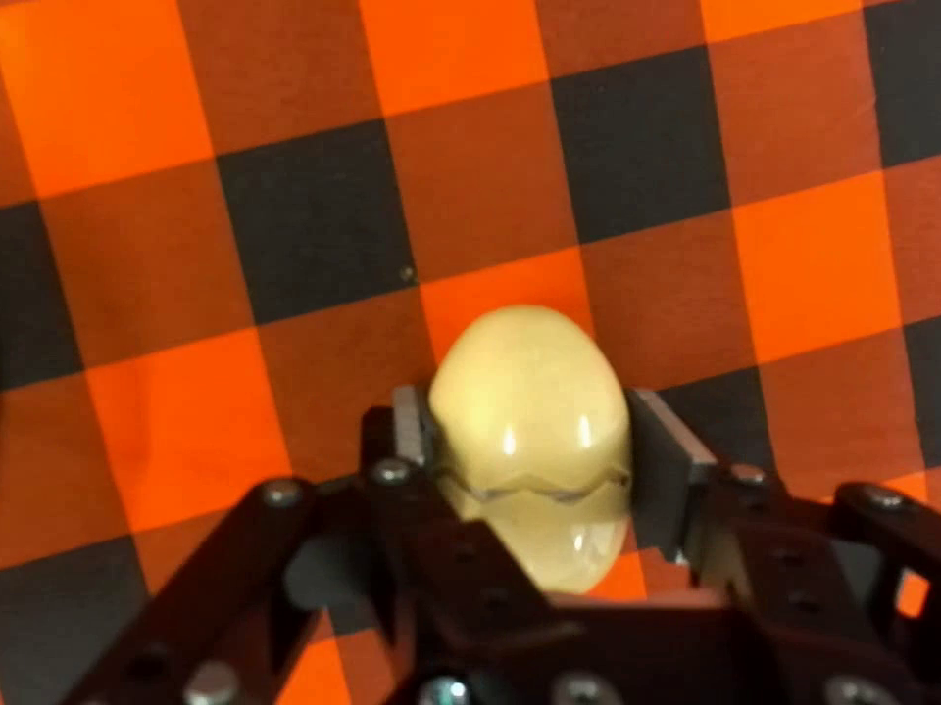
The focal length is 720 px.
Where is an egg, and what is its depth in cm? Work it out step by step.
Position in the image: (532, 445)
Edges: (442, 464), (629, 438)
Apparent size = √((629 - 442)² + (464 - 438)²) = 189 px
Physical size ≈ 4.0 cm
Depth = focal length · physical size / apparent size = 720 · 4.0 / 189 = 15.2 cm
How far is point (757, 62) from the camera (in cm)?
18.2
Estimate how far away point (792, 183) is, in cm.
18.6
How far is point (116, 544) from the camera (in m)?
0.181
